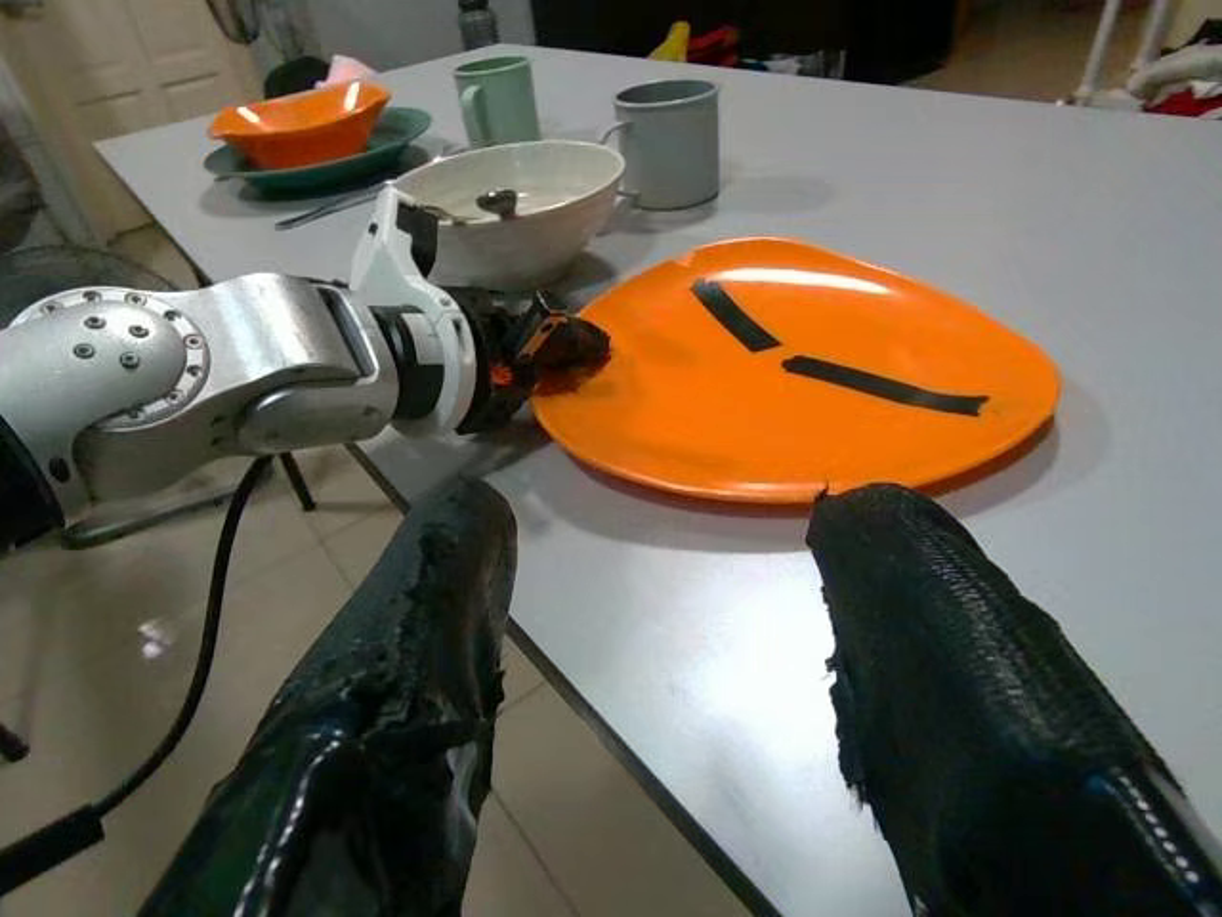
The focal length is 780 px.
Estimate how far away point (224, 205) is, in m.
0.741
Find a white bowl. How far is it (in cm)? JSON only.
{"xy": [566, 180], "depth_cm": 52.7}
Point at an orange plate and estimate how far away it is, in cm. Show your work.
Location: (694, 415)
Opposite edges: (602, 370), (1054, 370)
Span in the image = 1054 - 602 = 452 px
Actual span ≈ 20.0 cm
Depth = focal length · actual span / span in the image = 780 · 20.0 / 452 = 34.5 cm
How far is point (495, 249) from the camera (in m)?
0.438
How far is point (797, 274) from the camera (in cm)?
43.6
